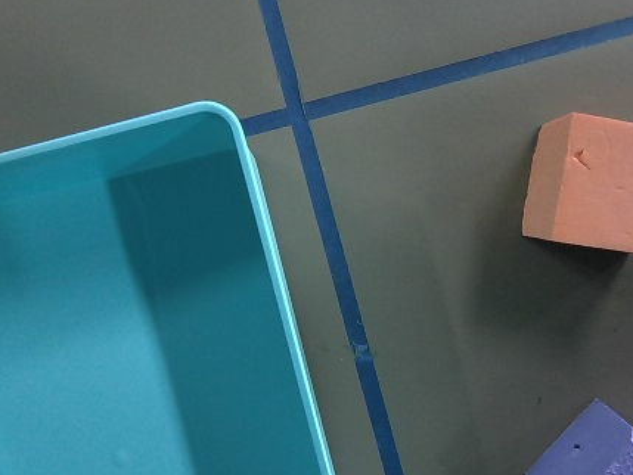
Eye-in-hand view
What's the straight distance from pixel (500, 37) over to pixel (67, 372)?
(A) 54.1 cm
(B) 9.0 cm
(C) 16.4 cm
(D) 29.7 cm
(D)
Looking at this photo, what's the depth of pixel (67, 372)?
(A) 81.1 cm
(B) 38.2 cm
(C) 55.7 cm
(B)
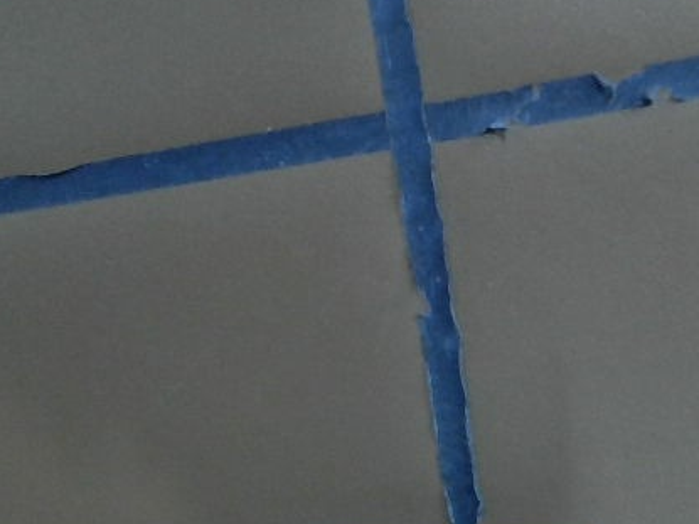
What's the straight distance from pixel (416, 277) over to pixel (364, 93)?
(A) 3.4 cm
(B) 2.4 cm
(C) 4.8 cm
(D) 1.7 cm
(C)
Looking at this photo, what's the depth of pixel (453, 101)?
(A) 10.3 cm
(B) 35.7 cm
(C) 66.2 cm
(D) 19.2 cm
(D)
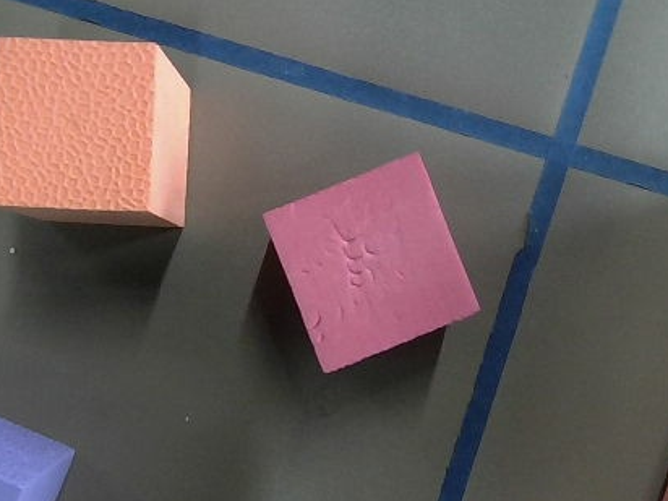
What's the straight distance from pixel (534, 224) over to pixel (586, 8)?
(A) 9.4 cm
(B) 20.0 cm
(C) 4.4 cm
(A)
Looking at this photo, what's the depth of pixel (166, 188)?
(A) 6.1 cm
(B) 10.2 cm
(C) 17.2 cm
(D) 28.7 cm
(D)
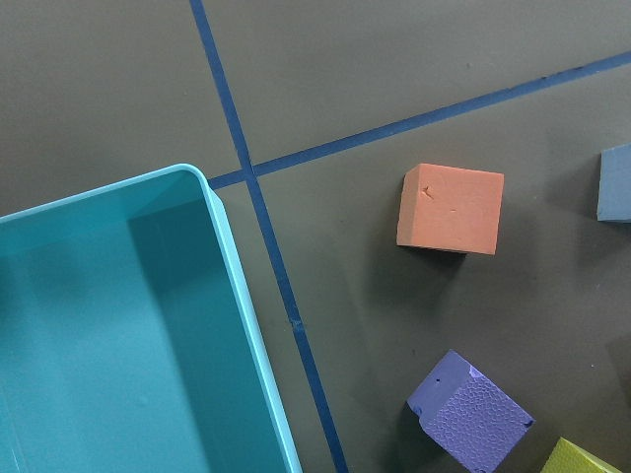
What's the straight distance from pixel (443, 116) over to pixel (53, 52)?
(A) 20.0 cm
(B) 12.1 cm
(C) 33.2 cm
(C)
Looking at this photo, what's the depth of pixel (190, 179)?
(A) 31.1 cm
(B) 52.6 cm
(A)
